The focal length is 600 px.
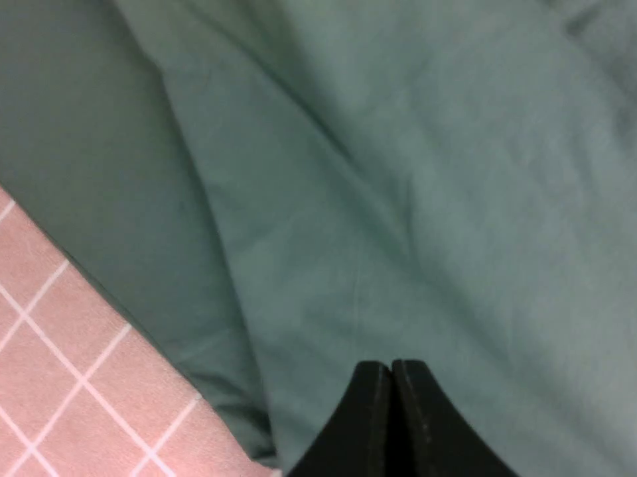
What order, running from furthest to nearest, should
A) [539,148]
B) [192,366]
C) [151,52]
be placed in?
[151,52], [192,366], [539,148]

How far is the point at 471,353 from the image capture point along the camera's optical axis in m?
0.231

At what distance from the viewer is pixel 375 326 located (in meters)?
0.245

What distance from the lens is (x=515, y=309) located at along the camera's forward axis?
228 mm

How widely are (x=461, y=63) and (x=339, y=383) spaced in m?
0.145

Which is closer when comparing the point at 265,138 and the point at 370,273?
the point at 370,273

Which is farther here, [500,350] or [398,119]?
[398,119]

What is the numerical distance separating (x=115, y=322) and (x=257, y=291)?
70 mm

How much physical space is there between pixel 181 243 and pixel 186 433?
8.4 cm

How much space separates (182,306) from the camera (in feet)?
0.904

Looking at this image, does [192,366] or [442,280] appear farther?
[192,366]

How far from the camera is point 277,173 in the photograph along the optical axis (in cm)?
27.4

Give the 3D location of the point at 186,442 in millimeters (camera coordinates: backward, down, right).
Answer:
(-262, 87, -56)

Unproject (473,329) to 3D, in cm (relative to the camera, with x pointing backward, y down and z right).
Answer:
(-23.2, 3.6, 6.1)

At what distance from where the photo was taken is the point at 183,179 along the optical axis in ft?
0.948

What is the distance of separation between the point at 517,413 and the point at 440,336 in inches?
1.60

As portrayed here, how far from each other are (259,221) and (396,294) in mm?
71

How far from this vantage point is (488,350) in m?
0.229

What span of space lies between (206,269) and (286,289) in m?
0.040

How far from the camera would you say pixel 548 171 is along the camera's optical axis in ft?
0.771

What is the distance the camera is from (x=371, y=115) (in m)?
0.265

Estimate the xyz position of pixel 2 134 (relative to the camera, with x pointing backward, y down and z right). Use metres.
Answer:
(-0.328, -0.054, -0.162)

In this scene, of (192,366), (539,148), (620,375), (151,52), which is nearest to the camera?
(620,375)
